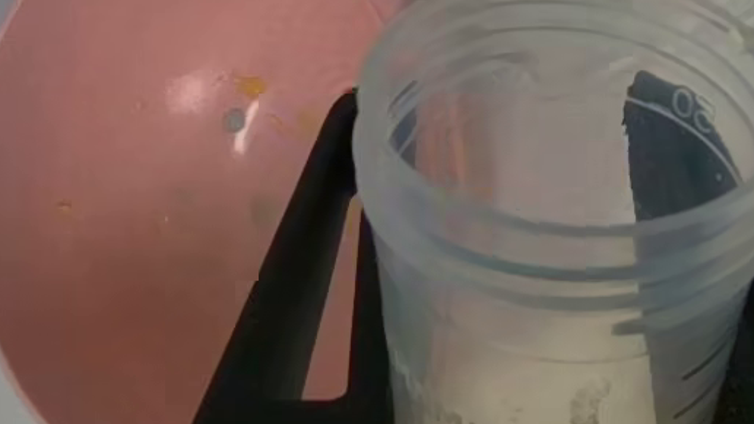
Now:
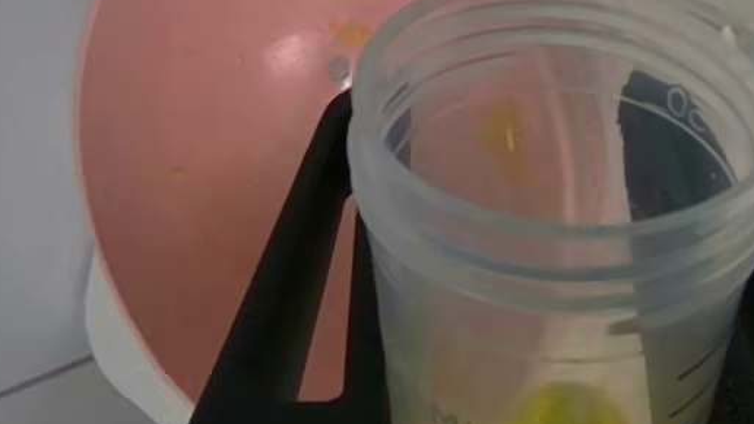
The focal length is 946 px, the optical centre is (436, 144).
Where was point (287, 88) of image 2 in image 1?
[182, 130]
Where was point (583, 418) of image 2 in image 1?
moved
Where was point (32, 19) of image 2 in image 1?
out of view
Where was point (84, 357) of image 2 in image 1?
out of view
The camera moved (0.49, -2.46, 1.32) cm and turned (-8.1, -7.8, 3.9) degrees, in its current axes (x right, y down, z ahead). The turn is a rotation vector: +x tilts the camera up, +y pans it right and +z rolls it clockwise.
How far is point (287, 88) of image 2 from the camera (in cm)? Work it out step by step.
Match in image 1: (182, 130)
Lens distortion: small
Corrected for the turn = (182, 130) rotated by (8.1, 7.8, -3.9) degrees = (309, 10)
Shift in y = 10 - 88 = -78 px
Pixels from centre = 10 - 144 = -134 px
Depth = (focal length * move down - pixels from centre * move ahead) / shift = (946 * (-2.46) - (-134) * 1.32) / (-78) = (-2327.16 - (-176.88)) / (-78) = -2150.28 / (-78) = 27.6 cm
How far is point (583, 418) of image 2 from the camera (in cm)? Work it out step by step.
Match in image 1: it moved, so can't triangulate
Depth by eye ≈ 8.3 cm
